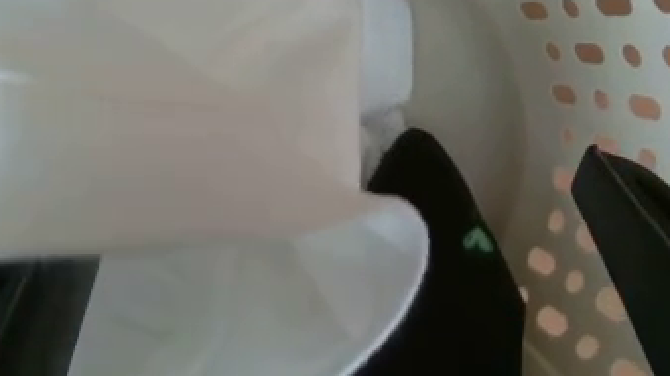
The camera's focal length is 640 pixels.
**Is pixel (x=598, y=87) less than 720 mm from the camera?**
Yes

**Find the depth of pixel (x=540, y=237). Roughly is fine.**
The camera is 463 mm from pixel (x=540, y=237).

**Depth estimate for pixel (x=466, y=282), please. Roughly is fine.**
I'd say 385 mm.

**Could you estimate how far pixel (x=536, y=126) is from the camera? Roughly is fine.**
Estimated at 468 mm.

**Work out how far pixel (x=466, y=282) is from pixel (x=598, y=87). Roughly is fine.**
Roughly 151 mm in a straight line.

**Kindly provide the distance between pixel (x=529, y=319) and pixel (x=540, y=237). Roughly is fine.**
About 59 mm, straight-line.

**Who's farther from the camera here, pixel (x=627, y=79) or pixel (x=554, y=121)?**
It's pixel (x=554, y=121).

